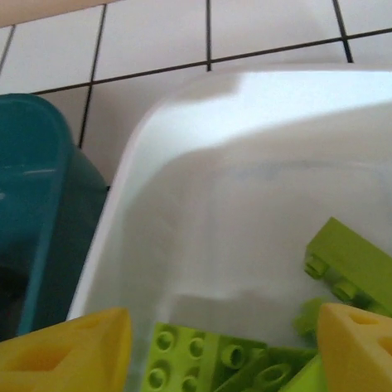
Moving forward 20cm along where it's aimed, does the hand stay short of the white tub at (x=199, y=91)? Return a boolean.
false
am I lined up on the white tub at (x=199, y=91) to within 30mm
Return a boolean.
false
